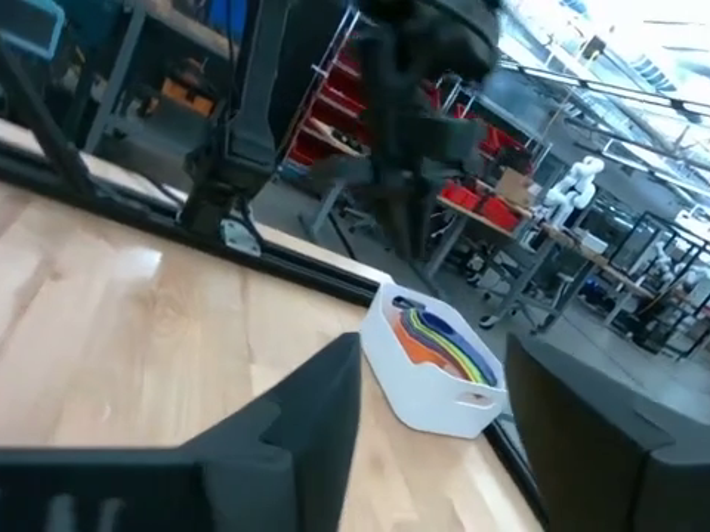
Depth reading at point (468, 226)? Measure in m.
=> 3.97 metres
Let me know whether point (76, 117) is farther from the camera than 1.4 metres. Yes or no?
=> yes
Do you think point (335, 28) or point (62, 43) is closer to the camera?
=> point (62, 43)
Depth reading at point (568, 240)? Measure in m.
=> 3.42 metres
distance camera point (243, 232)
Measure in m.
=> 0.66 metres
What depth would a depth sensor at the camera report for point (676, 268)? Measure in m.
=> 4.81 metres
